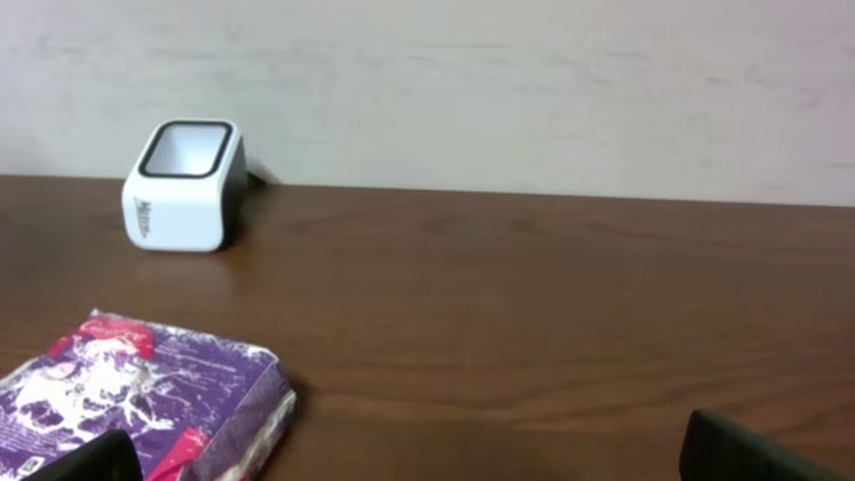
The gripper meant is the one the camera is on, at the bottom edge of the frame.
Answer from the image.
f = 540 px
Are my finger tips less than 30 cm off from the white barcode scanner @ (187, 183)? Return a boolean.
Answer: false
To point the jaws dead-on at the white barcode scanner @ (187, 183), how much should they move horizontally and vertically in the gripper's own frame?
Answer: 18.3 cm to the left / 5.0 cm down
